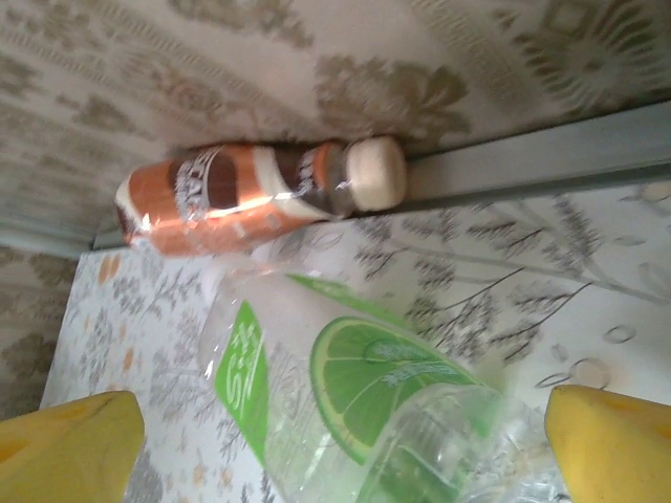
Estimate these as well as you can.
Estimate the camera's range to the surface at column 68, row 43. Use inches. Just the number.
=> 6.2
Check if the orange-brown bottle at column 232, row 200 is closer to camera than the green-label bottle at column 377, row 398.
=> Nope
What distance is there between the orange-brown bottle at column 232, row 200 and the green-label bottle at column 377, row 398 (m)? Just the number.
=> 0.135
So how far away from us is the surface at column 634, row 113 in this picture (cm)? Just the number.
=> 13.4
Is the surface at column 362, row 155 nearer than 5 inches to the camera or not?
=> Nope
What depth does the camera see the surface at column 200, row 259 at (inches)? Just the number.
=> 12.1
